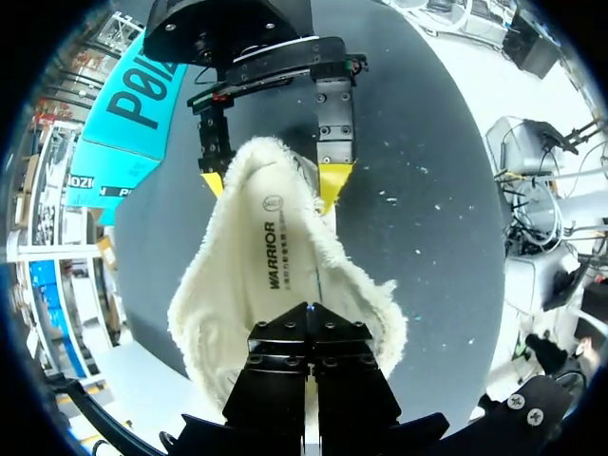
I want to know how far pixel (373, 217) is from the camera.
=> Estimated at 14.8 cm.
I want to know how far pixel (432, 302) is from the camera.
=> Estimated at 13.4 cm.
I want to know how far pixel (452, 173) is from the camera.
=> Estimated at 13.0 cm.
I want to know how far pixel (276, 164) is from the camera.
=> Estimated at 14.3 cm.
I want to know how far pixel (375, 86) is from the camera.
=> Estimated at 14.5 cm.
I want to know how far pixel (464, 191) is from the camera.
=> Estimated at 12.7 cm.
